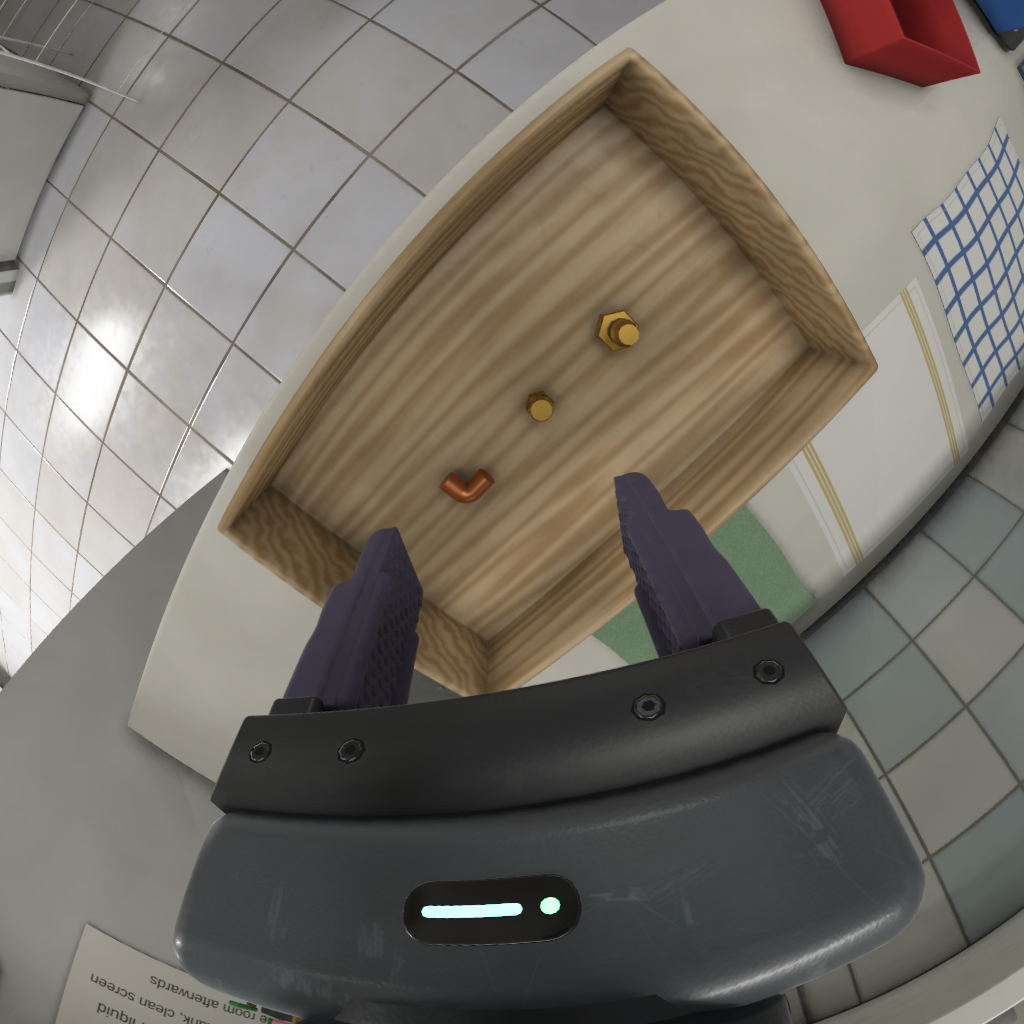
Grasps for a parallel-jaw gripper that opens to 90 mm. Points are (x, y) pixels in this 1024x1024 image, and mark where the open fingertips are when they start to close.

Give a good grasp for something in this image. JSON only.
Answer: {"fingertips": [[428, 474], [504, 486]]}

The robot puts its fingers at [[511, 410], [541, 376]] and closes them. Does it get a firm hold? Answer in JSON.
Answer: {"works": false, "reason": "slips"}

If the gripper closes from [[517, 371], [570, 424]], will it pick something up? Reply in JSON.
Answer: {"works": true}

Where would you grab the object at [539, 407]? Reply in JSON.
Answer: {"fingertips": [[511, 411], [564, 394]]}

